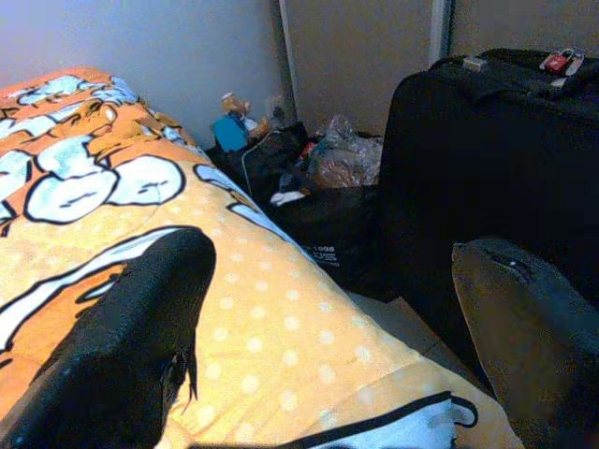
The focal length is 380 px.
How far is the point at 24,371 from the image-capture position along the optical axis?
0.241 meters

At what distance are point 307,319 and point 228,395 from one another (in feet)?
0.230

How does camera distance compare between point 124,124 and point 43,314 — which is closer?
point 43,314

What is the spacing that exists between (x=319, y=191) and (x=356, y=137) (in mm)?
193

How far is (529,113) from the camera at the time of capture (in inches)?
20.24

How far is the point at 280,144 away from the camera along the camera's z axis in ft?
4.075

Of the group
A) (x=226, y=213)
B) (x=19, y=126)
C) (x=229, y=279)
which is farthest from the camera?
(x=19, y=126)

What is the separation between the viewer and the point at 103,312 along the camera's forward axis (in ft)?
0.213

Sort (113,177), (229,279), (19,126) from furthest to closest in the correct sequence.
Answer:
(19,126) > (113,177) > (229,279)

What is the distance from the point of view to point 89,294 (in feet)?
0.931

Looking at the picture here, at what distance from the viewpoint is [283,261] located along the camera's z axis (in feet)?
1.020

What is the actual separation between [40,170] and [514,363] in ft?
1.870

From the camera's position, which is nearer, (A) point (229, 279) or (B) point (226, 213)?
(A) point (229, 279)

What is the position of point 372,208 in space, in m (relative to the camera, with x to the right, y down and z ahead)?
(0.181, -0.040, 0.968)

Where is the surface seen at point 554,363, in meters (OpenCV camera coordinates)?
(0.044, 0.024, 0.065)

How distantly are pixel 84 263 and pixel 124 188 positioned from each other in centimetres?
13.0

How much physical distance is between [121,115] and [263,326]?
544 mm

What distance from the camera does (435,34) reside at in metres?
0.841

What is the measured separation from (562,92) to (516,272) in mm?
579

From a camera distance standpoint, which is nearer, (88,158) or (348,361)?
(348,361)

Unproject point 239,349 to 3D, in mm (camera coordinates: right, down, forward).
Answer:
(-39, 79, 239)

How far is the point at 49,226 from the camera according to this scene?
37.7 cm

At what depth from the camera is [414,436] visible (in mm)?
218
